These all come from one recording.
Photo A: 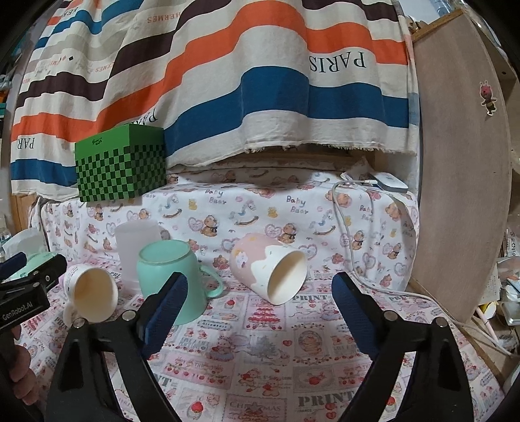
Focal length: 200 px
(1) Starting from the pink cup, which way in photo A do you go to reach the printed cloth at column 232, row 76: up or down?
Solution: Up
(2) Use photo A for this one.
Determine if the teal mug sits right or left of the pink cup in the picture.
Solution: Left
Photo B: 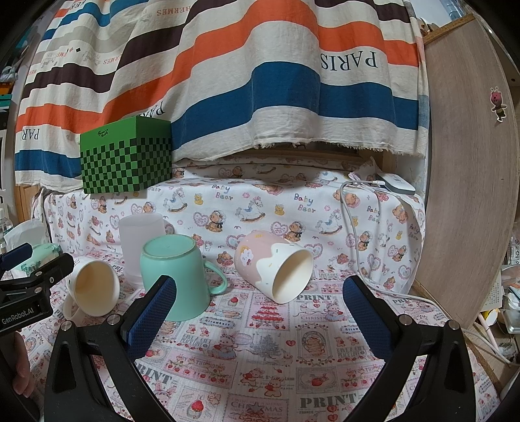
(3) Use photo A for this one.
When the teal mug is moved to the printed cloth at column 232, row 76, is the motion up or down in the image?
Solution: Up
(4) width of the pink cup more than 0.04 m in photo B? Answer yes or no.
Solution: Yes
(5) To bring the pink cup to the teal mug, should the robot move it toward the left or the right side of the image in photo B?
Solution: Left
